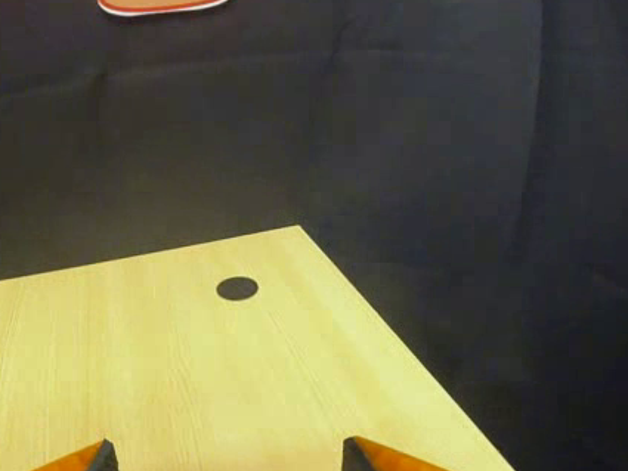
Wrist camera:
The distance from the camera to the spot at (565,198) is 58.7 cm.
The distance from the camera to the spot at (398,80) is 62.3 cm.
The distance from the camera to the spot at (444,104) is 63.4 cm.
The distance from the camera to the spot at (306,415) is 40.9 cm.
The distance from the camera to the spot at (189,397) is 41.9 cm.
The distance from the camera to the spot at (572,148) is 55.5 cm.
